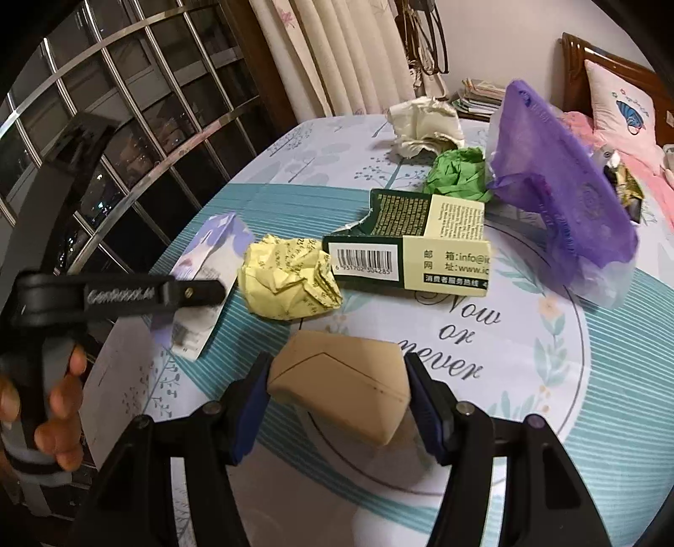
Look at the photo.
### dist the yellow paper ball at (291, 282) to the torn green box at (421, 248) (cm)?
7.0

### Which is at less depth: the yellow paper ball at (291, 282) or the point at (457, 494)?
point at (457, 494)

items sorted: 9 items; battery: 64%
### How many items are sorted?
9 items

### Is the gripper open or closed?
Partly closed, around an object

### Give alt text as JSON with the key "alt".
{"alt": "Hand-held gripper grasping a tan object over a table littered with crumpled paper and packaging"}

### What's the camera depth reading for the tan box at (341, 391) (cm)?
9.5

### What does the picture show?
A black gripper holds a tan object above a table scattered with crumpled paper, packaging and a purple plastic bag, with a bed in the background.

### Find the distance between the torn green box at (421, 248) and the camera. Measure in cm.
11.6

